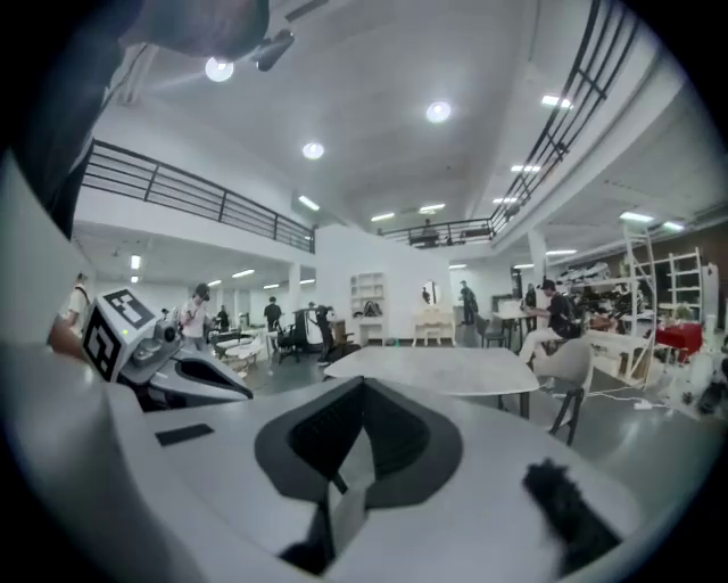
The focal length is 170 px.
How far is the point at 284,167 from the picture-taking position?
4.113 m

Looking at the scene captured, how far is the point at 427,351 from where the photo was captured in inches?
52.75

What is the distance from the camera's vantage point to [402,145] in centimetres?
378.1

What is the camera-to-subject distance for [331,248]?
5173 mm

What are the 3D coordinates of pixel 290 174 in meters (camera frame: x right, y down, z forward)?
(-2.393, -3.654, 4.432)

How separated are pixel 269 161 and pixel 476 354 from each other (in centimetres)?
609.9

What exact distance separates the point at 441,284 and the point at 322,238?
3898mm

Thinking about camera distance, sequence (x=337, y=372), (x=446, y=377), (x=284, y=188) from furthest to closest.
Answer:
(x=284, y=188)
(x=337, y=372)
(x=446, y=377)

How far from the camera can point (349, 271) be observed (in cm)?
492.5

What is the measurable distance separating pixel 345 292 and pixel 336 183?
3.723 metres

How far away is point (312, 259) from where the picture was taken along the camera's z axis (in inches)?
205.54

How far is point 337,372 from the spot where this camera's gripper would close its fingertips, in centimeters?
106.5

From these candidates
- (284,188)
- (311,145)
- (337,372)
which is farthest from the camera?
(284,188)

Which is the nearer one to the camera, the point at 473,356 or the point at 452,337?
the point at 473,356

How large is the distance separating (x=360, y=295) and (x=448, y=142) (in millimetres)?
5031

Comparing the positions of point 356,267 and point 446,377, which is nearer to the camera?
point 446,377

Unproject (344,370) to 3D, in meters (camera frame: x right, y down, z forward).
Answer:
(-0.156, 0.527, 1.074)

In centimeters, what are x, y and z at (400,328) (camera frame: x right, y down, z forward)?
(88.3, 96.3, 437.4)

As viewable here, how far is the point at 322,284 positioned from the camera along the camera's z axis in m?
5.192

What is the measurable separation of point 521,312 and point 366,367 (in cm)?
286.0

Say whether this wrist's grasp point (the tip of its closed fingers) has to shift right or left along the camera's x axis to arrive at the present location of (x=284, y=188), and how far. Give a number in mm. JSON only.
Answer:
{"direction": "left", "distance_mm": 2650}

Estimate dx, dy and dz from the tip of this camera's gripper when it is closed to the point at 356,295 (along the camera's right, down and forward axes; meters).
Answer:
(-0.299, 0.049, 4.704)

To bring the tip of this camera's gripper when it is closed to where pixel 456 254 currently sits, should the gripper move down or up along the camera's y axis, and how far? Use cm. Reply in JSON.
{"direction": "up", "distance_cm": 125.7}

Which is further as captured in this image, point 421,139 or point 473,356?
point 421,139

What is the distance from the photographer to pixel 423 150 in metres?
3.926

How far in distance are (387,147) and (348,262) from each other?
349.1 cm

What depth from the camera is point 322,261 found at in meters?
5.255
